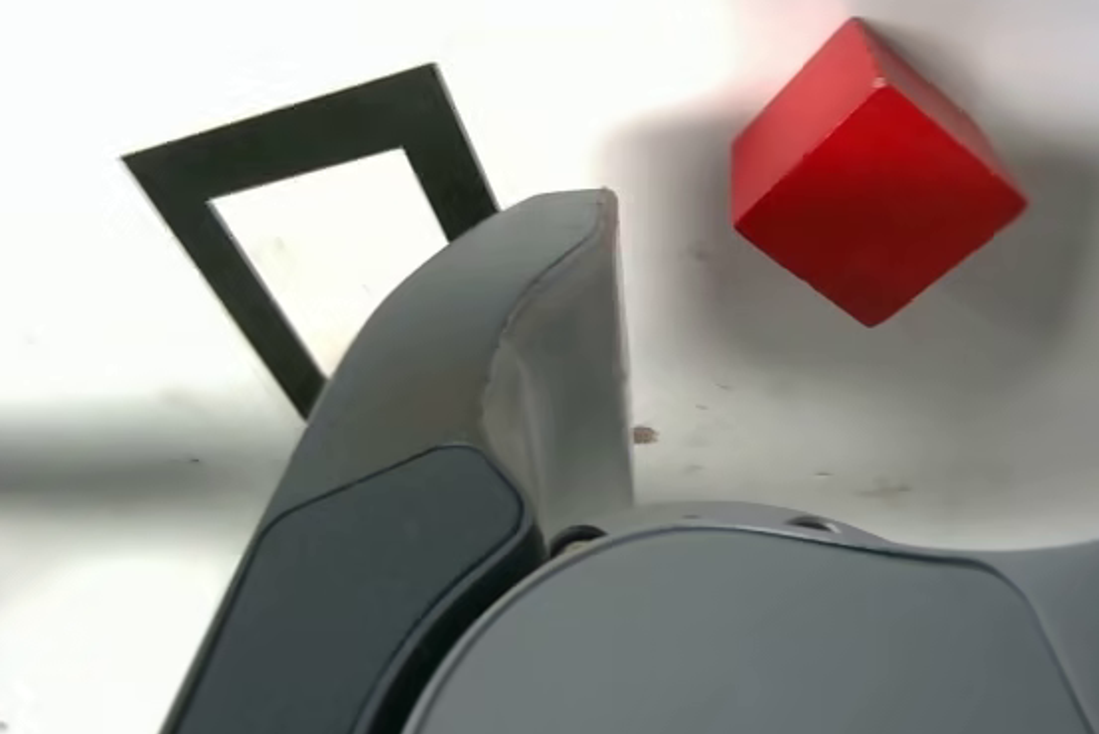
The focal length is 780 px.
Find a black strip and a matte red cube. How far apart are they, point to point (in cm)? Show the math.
Black strip: pixel (402, 110), depth ≈ 19.3 cm
Matte red cube: pixel (871, 183), depth ≈ 14.5 cm
Difference in the image plane ≈ 10.3 cm
Depth difference = 19.3 − 14.5 = 4.8 cm
Total distance = √(difference in the image plane² + depth difference²) = √(10.3² + 4.8²) = 11.4 cm
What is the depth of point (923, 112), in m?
0.14
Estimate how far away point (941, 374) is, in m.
0.22
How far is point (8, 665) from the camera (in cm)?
39.2
